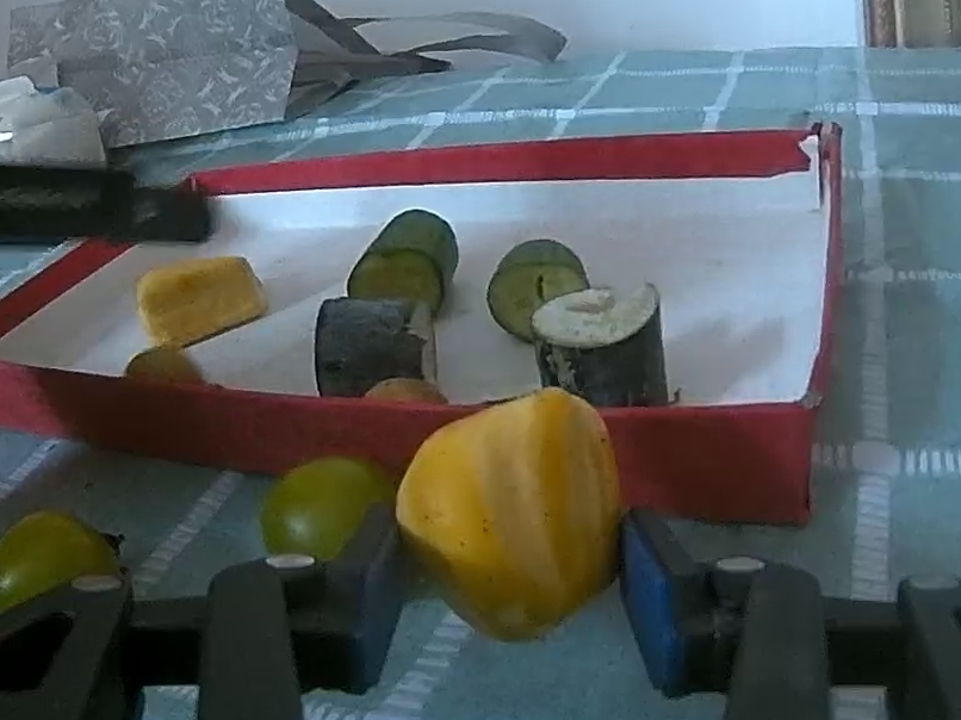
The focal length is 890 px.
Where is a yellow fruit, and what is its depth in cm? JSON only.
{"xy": [509, 496], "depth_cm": 12.1}
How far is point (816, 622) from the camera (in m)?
0.079
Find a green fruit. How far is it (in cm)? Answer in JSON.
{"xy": [45, 550], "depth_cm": 18.1}
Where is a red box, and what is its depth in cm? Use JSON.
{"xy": [741, 458], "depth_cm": 19.1}
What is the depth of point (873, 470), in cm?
20.9
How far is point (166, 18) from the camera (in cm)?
62.1
